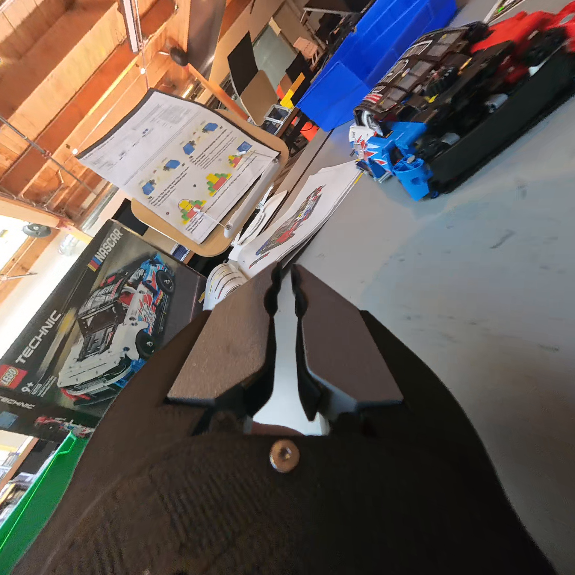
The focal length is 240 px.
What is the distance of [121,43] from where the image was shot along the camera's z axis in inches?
168.30

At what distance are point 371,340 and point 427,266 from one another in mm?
110

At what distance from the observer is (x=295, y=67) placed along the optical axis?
3732 millimetres

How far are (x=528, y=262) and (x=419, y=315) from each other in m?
0.056

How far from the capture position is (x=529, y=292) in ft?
0.370

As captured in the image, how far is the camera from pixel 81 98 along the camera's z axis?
4.144 meters

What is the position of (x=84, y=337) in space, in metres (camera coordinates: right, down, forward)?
(-0.421, 0.103, 0.498)

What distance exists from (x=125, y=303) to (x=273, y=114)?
203.5 cm

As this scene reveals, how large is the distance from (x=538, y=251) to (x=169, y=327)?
60.4 cm

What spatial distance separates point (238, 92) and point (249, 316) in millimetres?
2139

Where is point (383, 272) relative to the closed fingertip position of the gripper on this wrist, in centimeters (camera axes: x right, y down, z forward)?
(7.7, 0.3, 4.1)

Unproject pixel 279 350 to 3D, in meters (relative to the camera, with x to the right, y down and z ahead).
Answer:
(-0.008, 0.064, 0.245)

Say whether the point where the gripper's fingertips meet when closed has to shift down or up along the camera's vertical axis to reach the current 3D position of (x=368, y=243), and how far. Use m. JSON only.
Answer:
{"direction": "up", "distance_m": 0.027}

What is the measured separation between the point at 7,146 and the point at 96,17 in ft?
7.405

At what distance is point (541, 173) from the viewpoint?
0.460 ft

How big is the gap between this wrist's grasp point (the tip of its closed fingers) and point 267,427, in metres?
0.128

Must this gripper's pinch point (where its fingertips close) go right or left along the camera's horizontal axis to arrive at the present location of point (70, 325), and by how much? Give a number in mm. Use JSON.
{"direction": "left", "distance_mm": 436}

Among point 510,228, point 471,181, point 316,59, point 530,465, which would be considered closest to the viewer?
point 530,465

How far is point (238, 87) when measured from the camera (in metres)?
1.673

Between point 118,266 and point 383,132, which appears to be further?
point 118,266

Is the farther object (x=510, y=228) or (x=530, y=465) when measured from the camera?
(x=510, y=228)

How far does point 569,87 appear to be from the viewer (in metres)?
0.151

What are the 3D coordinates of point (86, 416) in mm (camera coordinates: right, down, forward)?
(-437, 280, 524)

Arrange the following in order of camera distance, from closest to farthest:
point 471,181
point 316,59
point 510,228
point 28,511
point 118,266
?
point 510,228
point 471,181
point 28,511
point 118,266
point 316,59

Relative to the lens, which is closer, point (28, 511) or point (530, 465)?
point (530, 465)

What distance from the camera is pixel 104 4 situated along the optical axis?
3.284 metres

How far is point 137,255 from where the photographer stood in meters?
0.508
